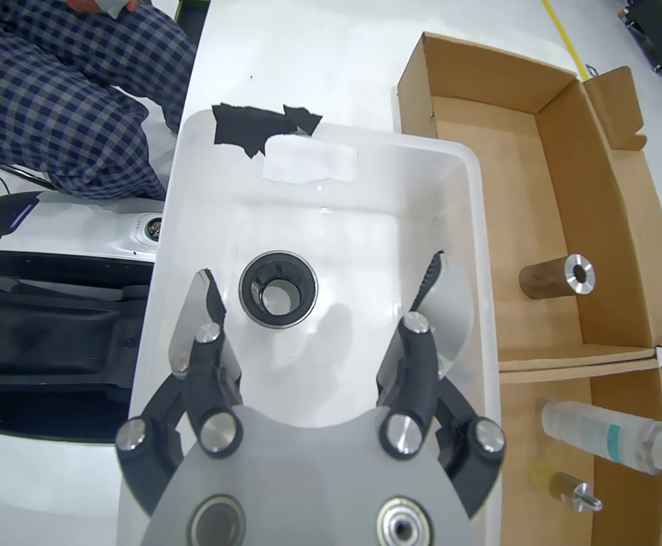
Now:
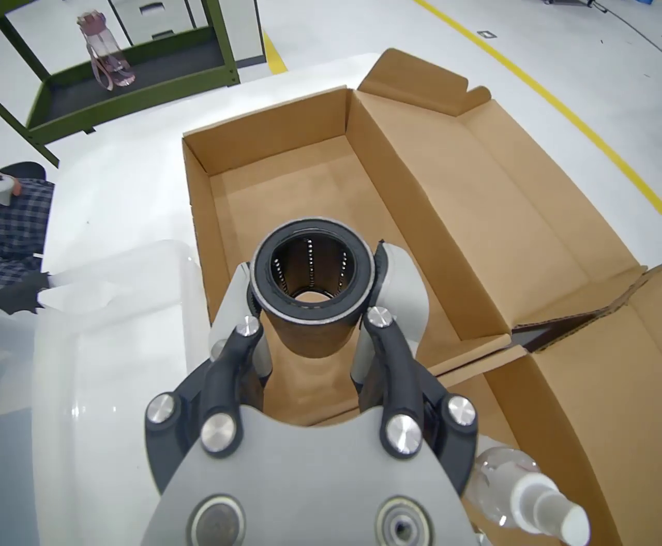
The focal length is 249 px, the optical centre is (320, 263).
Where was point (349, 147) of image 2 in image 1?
[536, 129]
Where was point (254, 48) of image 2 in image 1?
out of view
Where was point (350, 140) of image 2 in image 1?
[538, 123]
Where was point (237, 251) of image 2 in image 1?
hidden
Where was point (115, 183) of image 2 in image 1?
[288, 46]
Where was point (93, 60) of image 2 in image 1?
out of view
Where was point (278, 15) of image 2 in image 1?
out of view
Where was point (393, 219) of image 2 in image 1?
[559, 219]
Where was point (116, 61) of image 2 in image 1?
out of view
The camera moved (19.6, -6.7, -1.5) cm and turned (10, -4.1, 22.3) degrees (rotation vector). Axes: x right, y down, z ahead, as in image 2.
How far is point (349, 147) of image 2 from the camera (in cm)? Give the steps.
Match in image 1: (536, 129)
Lens distortion: too large to triangulate
Depth ≈ 34.3 cm
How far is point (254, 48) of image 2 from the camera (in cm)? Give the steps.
Match in image 1: out of view, so can't triangulate
Depth ≈ 155.2 cm
